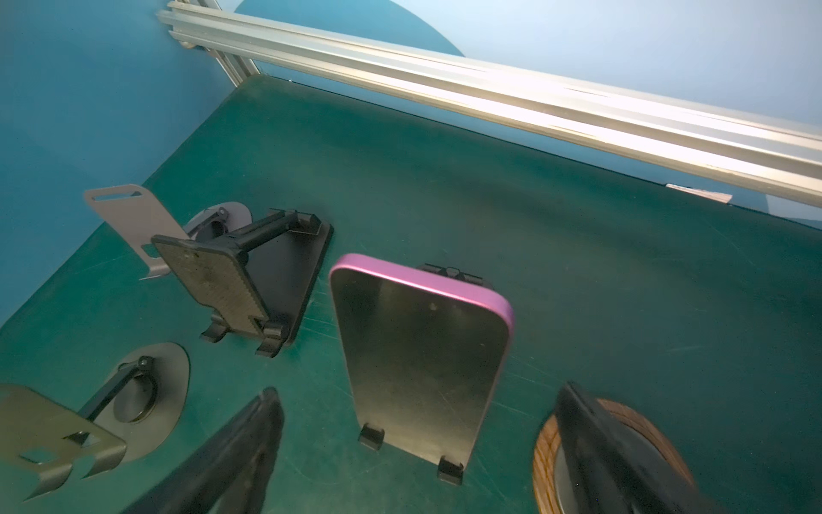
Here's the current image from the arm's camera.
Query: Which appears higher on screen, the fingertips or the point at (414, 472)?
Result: the fingertips
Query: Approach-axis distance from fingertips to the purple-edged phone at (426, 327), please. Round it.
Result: 2 centimetres
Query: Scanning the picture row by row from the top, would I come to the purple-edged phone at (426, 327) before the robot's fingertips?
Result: yes
